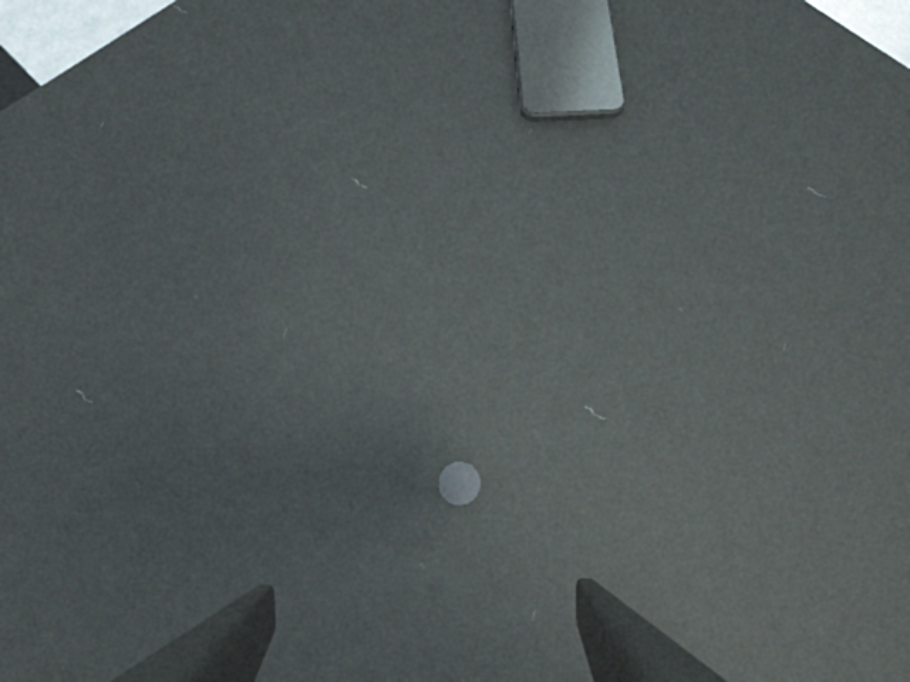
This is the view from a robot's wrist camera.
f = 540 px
To bring the tool in line with the phone, nudge it right.
To bring the tool in line with pixel <583, 547>, nudge it right.
To bring the tool in line with the coin, nudge it right.
To bring the tool in line with pixel <590, 36>, nudge it right.
To bring the tool in line with pixel <657, 360>, nudge it right.
To point straight at the phone, the robot's hand shifts in its camera picture up.
In the gripper's forward direction, the gap from the tips to the phone measures 24 cm.
Projected onto the approach axis, the distance from the fingertips to the coin comes to 13 cm.
